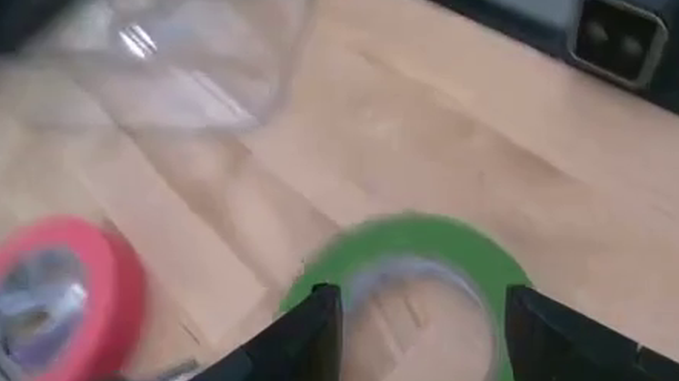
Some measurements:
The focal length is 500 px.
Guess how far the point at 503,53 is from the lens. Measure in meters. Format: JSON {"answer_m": 0.294}
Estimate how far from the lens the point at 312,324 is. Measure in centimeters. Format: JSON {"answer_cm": 8.2}
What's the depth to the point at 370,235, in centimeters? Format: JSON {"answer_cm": 23.6}
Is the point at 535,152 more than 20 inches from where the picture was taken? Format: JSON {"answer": false}
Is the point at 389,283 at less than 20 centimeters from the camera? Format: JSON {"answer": false}
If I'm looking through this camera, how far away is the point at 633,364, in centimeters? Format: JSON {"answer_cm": 6.4}
